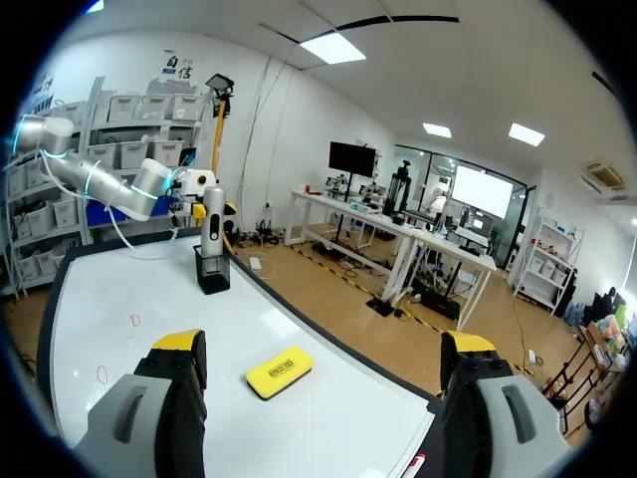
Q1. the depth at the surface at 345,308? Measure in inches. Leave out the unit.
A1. 70.5

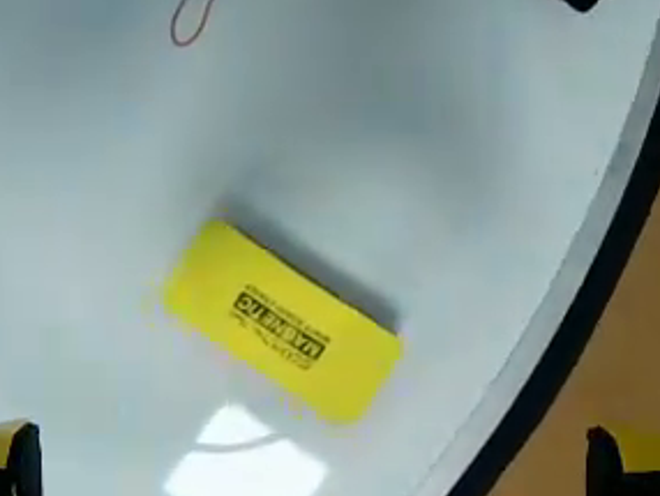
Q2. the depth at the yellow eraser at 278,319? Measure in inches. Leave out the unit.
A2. 8.5

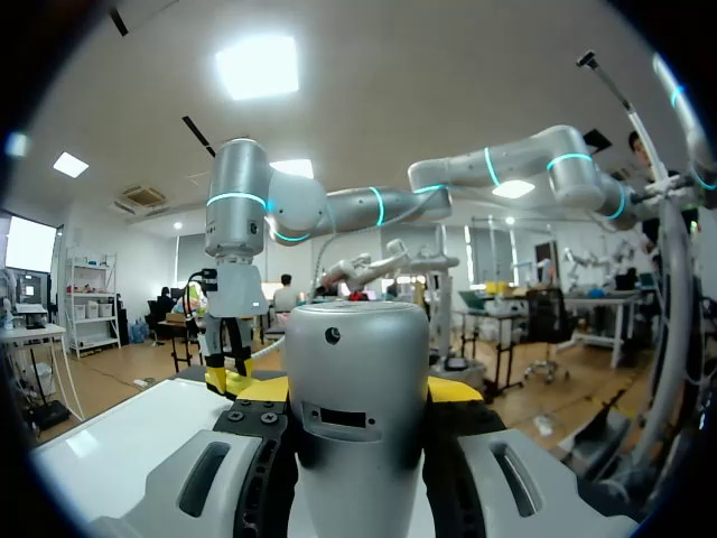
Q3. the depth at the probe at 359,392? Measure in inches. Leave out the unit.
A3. 2.6

